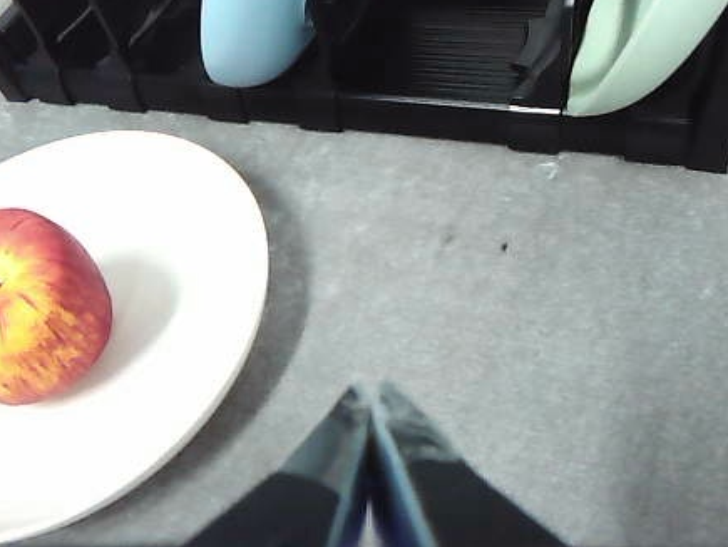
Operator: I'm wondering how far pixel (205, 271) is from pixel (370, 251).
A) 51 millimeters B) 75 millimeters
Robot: B) 75 millimeters
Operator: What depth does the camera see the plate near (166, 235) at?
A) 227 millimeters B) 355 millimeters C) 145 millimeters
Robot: B) 355 millimeters
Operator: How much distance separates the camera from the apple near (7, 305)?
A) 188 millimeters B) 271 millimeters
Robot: B) 271 millimeters
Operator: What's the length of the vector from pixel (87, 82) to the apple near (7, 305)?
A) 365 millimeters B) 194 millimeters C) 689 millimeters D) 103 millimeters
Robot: B) 194 millimeters
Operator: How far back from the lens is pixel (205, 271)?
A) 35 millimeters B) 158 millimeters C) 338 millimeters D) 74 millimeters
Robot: C) 338 millimeters
